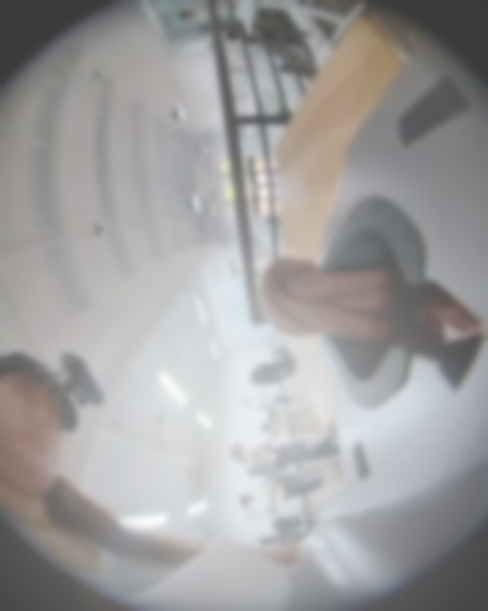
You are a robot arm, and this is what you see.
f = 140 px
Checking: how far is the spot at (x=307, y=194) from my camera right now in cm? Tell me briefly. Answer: Maybe 44 centimeters.
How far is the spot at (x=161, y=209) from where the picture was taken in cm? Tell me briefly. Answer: Maybe 376 centimeters.
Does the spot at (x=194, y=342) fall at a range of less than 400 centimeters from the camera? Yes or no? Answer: No.
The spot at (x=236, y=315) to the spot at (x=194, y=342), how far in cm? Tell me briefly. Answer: Estimated: 219 centimeters.
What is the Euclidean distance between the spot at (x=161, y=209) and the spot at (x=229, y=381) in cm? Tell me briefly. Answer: Close to 741 centimeters.
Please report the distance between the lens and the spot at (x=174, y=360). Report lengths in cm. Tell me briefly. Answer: Depth: 422 centimeters.
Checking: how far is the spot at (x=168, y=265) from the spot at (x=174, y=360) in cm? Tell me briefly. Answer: ~296 centimeters
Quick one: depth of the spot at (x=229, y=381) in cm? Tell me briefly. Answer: 635 centimeters, roughly.
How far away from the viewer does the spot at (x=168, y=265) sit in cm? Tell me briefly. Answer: Roughly 345 centimeters.
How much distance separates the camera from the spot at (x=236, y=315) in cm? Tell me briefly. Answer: Approximately 639 centimeters.
